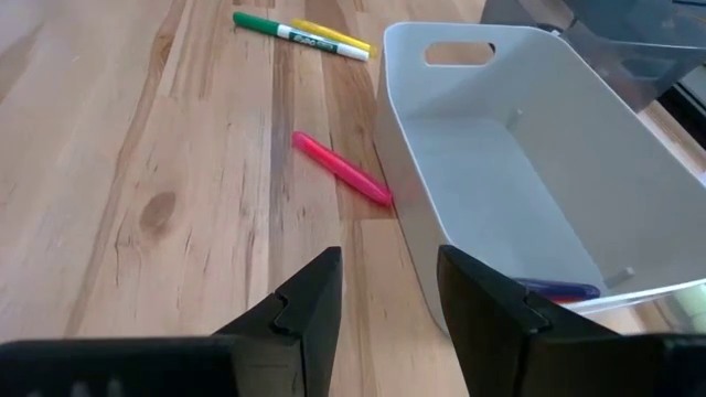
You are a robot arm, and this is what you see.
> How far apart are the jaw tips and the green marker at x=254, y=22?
12.7 in
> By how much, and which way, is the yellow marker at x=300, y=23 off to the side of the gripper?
2.8 in left
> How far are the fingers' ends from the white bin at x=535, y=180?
8.4 in
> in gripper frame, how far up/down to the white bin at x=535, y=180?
1.1 in down
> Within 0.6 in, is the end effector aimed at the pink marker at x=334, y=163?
no
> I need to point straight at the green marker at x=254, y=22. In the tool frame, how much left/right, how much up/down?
4.5 in left, 3.8 in up
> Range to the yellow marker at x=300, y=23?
13.8 in
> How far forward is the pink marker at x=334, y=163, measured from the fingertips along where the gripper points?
5.7 in
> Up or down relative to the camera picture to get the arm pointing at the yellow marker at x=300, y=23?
up
